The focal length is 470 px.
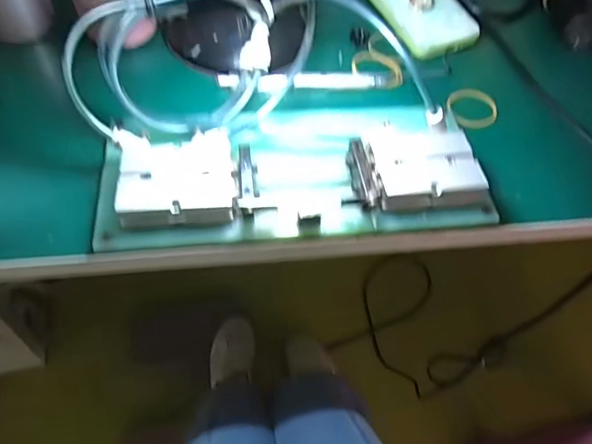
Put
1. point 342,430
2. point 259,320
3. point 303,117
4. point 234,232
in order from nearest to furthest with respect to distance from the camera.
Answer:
point 234,232 < point 303,117 < point 342,430 < point 259,320

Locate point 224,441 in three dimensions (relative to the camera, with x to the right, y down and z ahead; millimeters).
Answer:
(-74, 226, 485)

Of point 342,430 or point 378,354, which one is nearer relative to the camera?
point 342,430

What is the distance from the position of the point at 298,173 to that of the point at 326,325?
0.79m

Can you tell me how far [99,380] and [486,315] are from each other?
78.7 centimetres

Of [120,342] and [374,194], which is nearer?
[374,194]

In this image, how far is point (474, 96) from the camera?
0.42 m

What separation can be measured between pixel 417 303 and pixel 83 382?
719 mm

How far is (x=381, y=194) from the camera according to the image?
319mm

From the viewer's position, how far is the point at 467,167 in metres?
0.34

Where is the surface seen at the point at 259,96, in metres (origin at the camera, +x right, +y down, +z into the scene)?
(-0.029, -0.102, 0.384)

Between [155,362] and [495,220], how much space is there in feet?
2.88

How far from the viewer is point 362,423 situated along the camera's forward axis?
0.50m

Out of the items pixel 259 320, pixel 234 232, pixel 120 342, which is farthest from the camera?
pixel 259 320

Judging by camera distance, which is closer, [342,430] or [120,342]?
[342,430]

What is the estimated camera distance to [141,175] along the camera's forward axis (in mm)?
319

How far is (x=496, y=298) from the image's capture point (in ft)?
3.02

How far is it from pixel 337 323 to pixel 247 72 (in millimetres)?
806

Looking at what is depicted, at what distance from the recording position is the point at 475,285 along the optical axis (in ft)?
3.14

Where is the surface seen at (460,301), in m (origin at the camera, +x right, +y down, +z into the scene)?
(0.355, 0.172, 1.022)

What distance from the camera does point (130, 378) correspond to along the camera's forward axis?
3.245 feet

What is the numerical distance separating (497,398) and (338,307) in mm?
378

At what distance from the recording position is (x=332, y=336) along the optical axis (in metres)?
1.09
